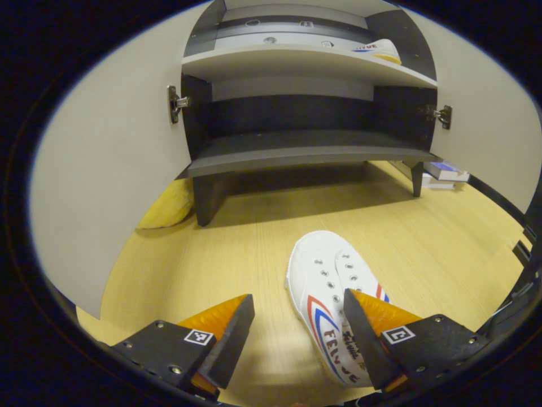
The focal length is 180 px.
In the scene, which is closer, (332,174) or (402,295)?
(402,295)

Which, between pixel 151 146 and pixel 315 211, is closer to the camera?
pixel 151 146

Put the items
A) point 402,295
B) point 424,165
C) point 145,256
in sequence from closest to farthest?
point 402,295 < point 145,256 < point 424,165

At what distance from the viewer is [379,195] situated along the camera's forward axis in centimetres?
35.6

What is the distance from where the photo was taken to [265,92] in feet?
1.41

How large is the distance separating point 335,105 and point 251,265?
517mm

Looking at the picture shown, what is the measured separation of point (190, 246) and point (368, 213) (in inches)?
13.10

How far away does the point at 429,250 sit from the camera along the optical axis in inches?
8.04

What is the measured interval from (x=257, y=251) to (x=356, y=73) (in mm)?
506

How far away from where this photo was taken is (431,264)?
0.18 meters

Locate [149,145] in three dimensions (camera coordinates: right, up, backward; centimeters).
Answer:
(-13.9, 7.2, -15.9)

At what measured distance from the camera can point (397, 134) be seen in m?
0.37

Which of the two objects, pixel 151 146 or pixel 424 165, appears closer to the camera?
pixel 151 146

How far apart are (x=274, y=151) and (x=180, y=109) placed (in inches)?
6.54

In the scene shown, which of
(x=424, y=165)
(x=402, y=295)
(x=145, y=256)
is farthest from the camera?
(x=424, y=165)

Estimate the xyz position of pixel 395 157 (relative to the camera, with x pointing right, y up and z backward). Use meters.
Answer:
(0.212, 0.092, -0.250)

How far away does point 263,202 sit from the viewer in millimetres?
376

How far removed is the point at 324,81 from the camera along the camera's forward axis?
41.2 cm

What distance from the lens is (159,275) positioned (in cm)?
23.2

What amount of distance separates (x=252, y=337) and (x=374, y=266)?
0.19 metres

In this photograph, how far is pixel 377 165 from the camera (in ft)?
1.61

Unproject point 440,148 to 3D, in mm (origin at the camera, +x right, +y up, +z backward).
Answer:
(340, 134, -229)

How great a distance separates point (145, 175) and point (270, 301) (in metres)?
0.22
